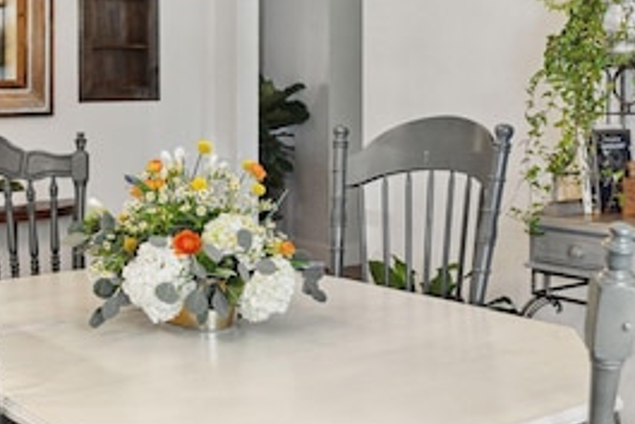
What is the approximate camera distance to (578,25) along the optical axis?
3170 mm

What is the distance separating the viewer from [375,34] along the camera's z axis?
434 centimetres

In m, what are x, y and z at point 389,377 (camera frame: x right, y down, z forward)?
(0.12, 0.27, 1.85)

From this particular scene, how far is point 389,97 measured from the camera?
170 inches

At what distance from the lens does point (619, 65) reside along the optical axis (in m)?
3.28

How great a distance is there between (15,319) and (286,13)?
531 centimetres

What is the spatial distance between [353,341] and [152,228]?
0.44 meters

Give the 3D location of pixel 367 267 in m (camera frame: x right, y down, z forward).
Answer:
(0.19, 0.20, 4.10)

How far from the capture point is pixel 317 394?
5.73 feet

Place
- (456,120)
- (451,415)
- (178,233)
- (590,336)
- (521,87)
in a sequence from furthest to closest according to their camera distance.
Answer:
1. (521,87)
2. (456,120)
3. (178,233)
4. (451,415)
5. (590,336)

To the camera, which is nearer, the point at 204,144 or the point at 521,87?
the point at 204,144

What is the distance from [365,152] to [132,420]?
144 centimetres

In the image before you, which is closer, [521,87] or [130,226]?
[130,226]

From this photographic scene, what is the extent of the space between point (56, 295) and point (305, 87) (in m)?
4.85

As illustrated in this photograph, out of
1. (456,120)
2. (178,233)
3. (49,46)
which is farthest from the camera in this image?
(49,46)

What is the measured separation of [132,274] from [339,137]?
39.5 inches

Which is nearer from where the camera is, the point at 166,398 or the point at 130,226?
the point at 166,398

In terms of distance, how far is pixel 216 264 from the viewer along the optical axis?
206 centimetres

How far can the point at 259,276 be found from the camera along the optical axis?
80.6 inches

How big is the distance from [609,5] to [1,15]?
264cm

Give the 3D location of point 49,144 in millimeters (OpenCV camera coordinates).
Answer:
(-1190, -299, 4810)

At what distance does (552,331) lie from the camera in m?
2.17

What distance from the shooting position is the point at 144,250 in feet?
6.70
